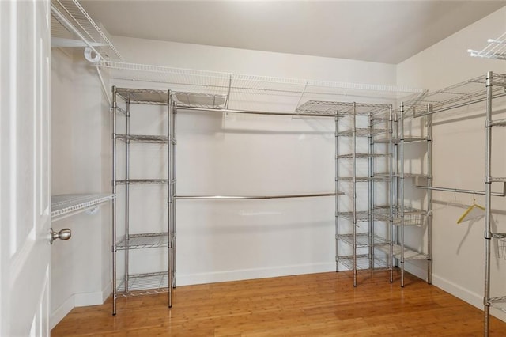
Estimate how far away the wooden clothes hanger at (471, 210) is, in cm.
202.1
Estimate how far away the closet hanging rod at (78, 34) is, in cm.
134.2
